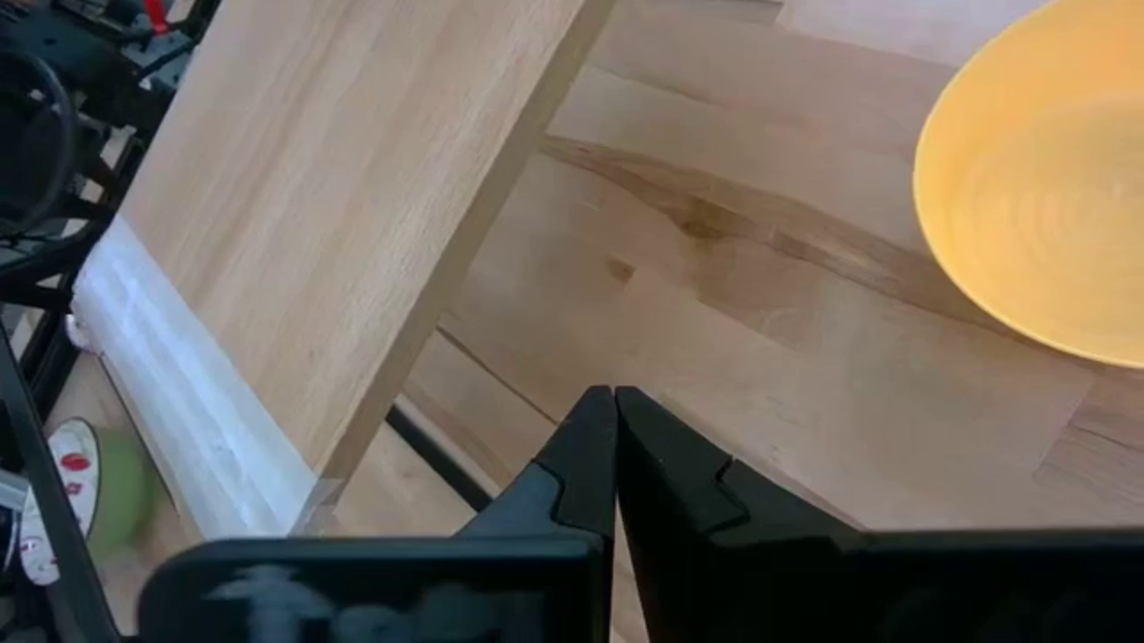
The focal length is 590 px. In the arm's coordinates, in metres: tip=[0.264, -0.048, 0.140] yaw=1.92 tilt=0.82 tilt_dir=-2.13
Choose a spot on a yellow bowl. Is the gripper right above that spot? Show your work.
Yellow bowl: pixel (1055, 197)
Where the gripper would land: (807, 449)
Gap right in the picture ≈ 0.091 m
Gap up in the picture ≈ 0.084 m
Picture right, in the arm's axes = (cos(yaw), sin(yaw)) = (cos(1.92), sin(1.92)) = (-0.342, 0.940)
Picture up, in the arm's axes = (-sin(yaw), cos(yaw)) = (-0.940, -0.342)
Move = gap right · picture right + gap up · picture up = 0.091 · (-0.342, 0.940) + 0.084 · (-0.940, -0.342) = (-0.110, 0.057) m
Goal = tip + move = (0.264, -0.048) + (-0.110, 0.057) = (0.154, 0.009) m
Length of the move = √((-0.110)² + 0.057²) = 0.124 m
Lined up (within 0.02 m)? 0.124 ≥ 0.02, so no
